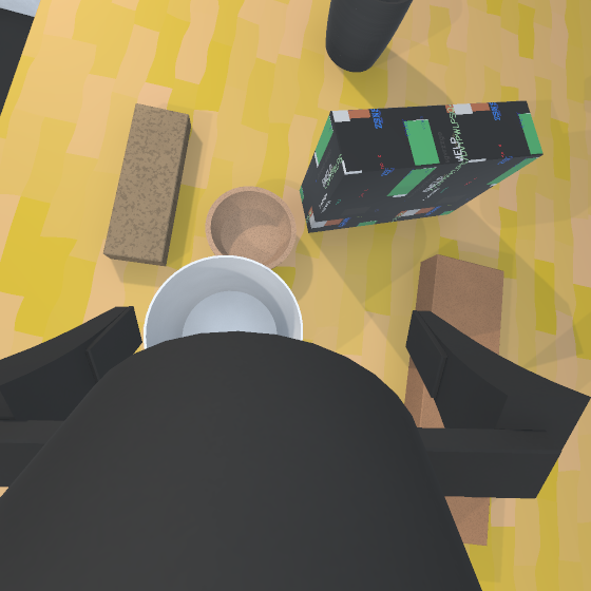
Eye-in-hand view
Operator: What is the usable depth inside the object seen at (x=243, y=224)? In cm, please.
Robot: 2
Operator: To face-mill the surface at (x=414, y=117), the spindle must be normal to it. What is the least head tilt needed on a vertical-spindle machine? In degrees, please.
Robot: 0
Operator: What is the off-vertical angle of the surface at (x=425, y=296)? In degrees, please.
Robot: 0
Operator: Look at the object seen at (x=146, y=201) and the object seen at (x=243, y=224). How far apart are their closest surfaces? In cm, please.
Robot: 3
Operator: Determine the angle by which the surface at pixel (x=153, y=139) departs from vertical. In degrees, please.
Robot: 90
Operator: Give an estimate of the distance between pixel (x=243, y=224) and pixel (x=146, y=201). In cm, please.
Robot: 8
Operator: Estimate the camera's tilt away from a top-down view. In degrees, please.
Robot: 14
